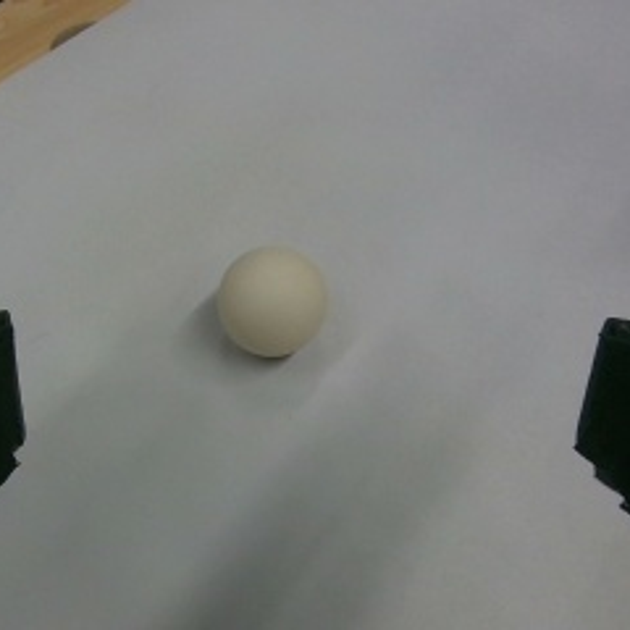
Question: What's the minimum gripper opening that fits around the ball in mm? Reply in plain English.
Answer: About 40 mm across.

